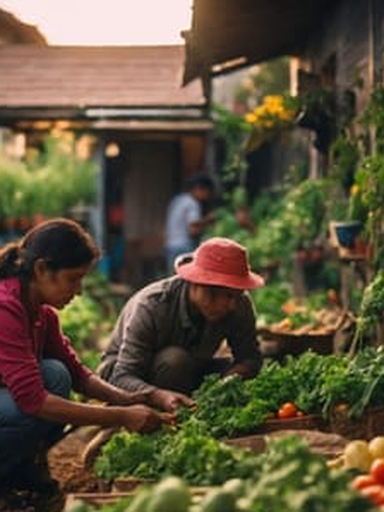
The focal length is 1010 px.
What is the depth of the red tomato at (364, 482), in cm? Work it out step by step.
Edges: (352, 487), (373, 477)
Actual size ≈ 8.9 cm
Size in the image = √((373 - 352)² + (487 - 477)²) = 23 px
Distance from the camera = focal length × actual size / size in the image = 1010 × 8.9 / 23 = 390.8 cm
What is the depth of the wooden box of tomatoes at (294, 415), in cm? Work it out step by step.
Edges: (258, 429), (323, 424)
Actual size ≈ 35.4 cm
Size in the image = √((323 - 258)² + (429 - 424)²) = 65 px
Distance from the camera = focal length × actual size / size in the image = 1010 × 35.4 / 65 = 550.1 cm
